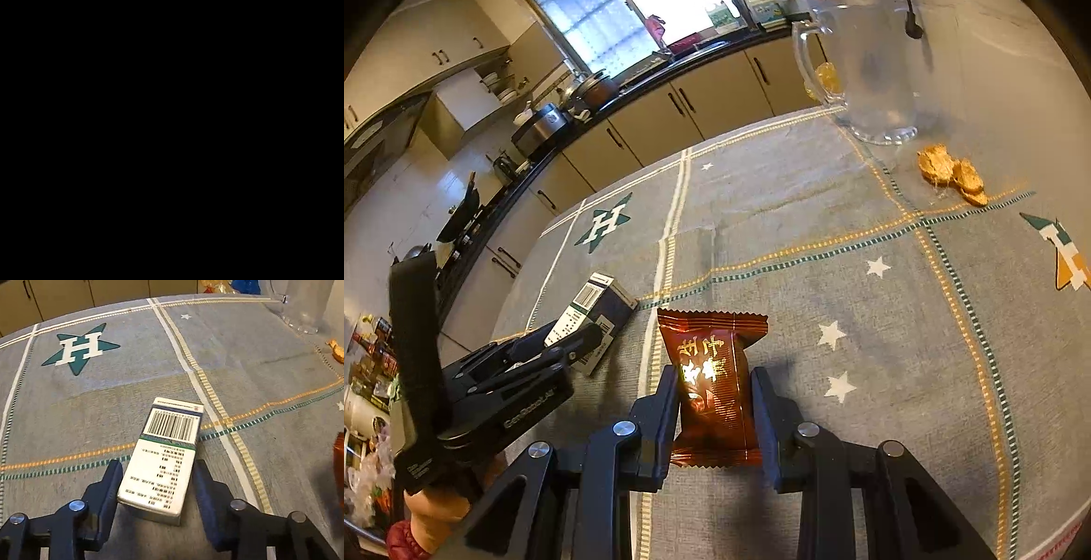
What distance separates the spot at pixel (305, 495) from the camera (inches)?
5 in.
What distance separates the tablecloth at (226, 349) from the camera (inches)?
9 in.
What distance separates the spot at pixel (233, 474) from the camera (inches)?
6 in.
